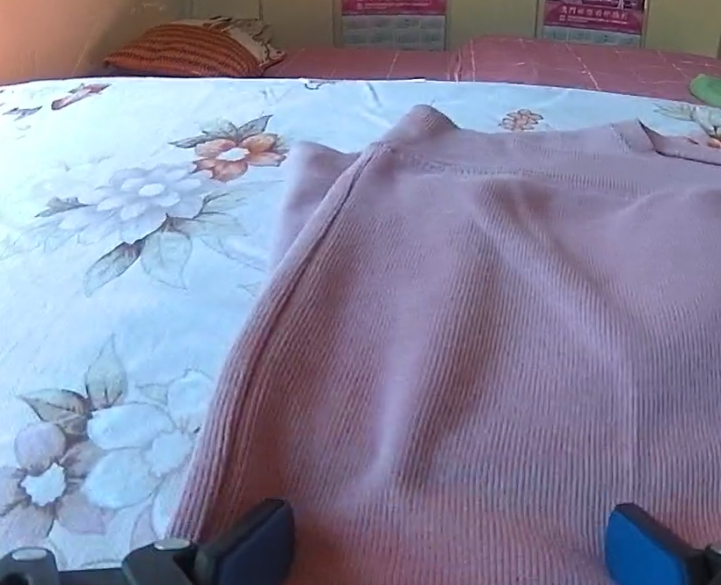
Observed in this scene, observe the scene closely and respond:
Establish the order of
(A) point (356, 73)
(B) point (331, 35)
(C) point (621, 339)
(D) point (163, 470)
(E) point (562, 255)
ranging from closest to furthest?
(D) point (163, 470), (C) point (621, 339), (E) point (562, 255), (A) point (356, 73), (B) point (331, 35)

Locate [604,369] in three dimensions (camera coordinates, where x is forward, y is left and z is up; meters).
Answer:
(0.186, -0.073, -0.023)

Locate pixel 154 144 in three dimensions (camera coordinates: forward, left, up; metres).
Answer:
(0.377, 0.126, 0.091)

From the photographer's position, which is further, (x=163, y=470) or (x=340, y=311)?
(x=340, y=311)

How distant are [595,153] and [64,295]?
271mm

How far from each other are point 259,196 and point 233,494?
0.184m

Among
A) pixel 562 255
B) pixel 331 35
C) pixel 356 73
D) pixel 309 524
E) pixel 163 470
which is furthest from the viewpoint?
pixel 331 35

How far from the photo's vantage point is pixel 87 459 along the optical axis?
17.4 cm

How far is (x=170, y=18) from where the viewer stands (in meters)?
2.095

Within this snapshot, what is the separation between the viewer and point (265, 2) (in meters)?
2.311

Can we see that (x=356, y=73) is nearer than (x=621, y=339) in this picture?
No

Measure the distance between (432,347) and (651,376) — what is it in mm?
68

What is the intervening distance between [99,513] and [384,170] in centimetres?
19.3

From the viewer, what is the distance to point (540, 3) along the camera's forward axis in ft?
7.298

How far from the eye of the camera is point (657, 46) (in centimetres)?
225.0

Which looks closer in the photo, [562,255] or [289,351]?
[289,351]

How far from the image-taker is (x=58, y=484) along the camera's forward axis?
0.165m

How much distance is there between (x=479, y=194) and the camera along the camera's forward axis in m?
0.268

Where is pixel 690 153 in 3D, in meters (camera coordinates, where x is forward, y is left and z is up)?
(0.344, -0.190, 0.087)

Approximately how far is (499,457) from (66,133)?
0.368 metres

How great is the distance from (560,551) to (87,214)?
266 mm

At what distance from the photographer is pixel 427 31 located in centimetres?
233.4

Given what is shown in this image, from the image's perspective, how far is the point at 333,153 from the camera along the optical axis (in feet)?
1.048
